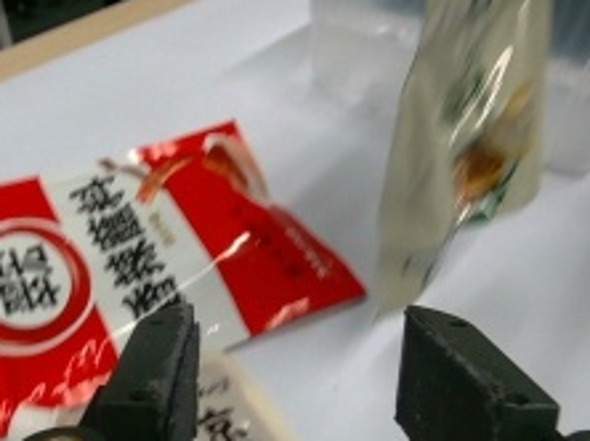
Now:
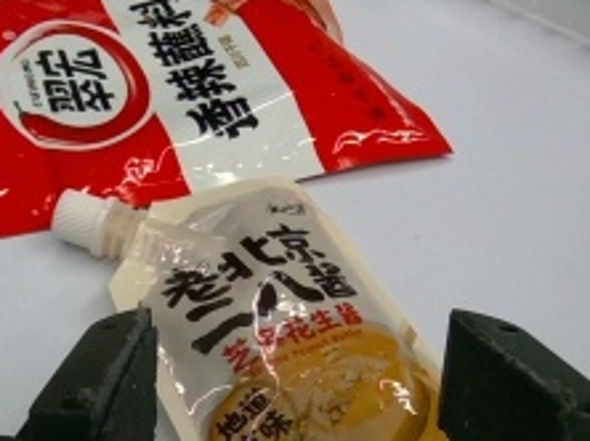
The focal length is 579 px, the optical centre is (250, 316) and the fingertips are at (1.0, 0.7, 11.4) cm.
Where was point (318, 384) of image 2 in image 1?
out of view
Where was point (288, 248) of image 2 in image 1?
[212, 434]
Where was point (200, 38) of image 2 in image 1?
[132, 218]
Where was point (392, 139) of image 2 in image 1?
[308, 293]
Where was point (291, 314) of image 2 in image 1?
out of view
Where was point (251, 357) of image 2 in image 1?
out of view
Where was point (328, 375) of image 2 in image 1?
out of view
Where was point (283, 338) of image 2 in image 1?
out of view
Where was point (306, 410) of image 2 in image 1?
out of view
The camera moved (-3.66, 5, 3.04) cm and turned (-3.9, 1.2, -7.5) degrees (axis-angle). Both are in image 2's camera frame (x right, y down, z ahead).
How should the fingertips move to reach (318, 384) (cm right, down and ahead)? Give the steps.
Match in image 1: out of view, so can't triangulate
Estimated depth ≈ 15.9 cm
Right of the camera = (x − centre x) × depth ÷ focal length = (318 − 250) × 15.9 ÷ 579 = 1.9 cm
Down from the camera = (y − centre y) × depth ÷ focal length = (384 − 316) × 15.9 ÷ 579 = 1.9 cm
From the fingertips = (right, down, depth) − fingertips = (1.9, 1.9, 15.9) − (1.0, 0.7, 11.4) = (0.9, 1.2, 4.5) cm
Between the fingers? no
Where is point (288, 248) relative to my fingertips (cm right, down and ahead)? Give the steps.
Match in image 1: (212, 434)
Lens distortion: small
With the camera's turn undone = (212, 434) rotated by (3.9, -1.2, 7.5) degrees = (188, 387)
Disparity in y = 387 − 248 = 139 px
Pixels from centre = 387 − 316 = 71 px
Depth = (focal length × move down − pixels from centre × move ahead) ÷ disparity = (579 × 5 − 71 × 3.04) ÷ 139 = (2895 − 215.84) ÷ 139 = 2679.16 ÷ 139 = 19.3 cm
Right of the camera = (x − centre x) × depth ÷ focal length = (288 − 250) × 19.3 ÷ 579 = 1.3 cm
Down from the camera = (y − centre y) × depth ÷ focal length = (248 − 316) × 19.3 ÷ 579 = -2.3 cm
From the fingertips = (right, down, depth) − fingertips = (1.3, -2.3, 19.3) − (1.0, 0.7, 11.4) = (0.3, -3.0, 7.9) cm
Between the fingers? no
